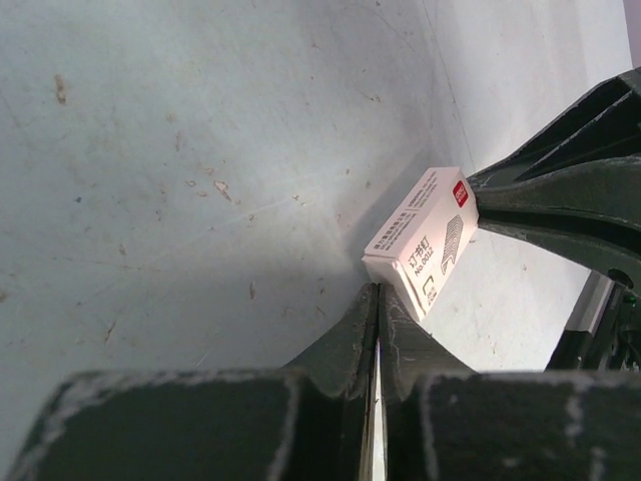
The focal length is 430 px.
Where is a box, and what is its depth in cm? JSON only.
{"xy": [413, 251], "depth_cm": 14.6}
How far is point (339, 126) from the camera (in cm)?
14.7
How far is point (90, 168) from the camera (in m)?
0.091
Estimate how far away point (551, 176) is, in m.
0.143
